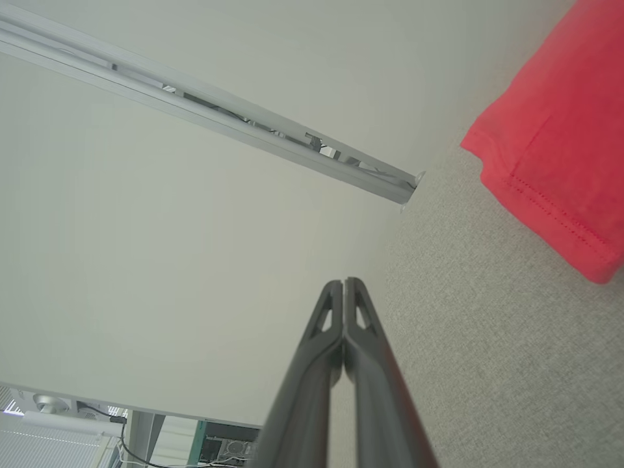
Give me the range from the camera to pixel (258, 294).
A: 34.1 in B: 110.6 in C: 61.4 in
A: 34.1 in

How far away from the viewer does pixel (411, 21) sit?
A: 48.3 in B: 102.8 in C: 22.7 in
C: 22.7 in

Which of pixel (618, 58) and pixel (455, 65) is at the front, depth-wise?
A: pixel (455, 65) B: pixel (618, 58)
B: pixel (618, 58)

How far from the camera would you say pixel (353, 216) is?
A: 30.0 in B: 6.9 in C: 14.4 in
A: 30.0 in

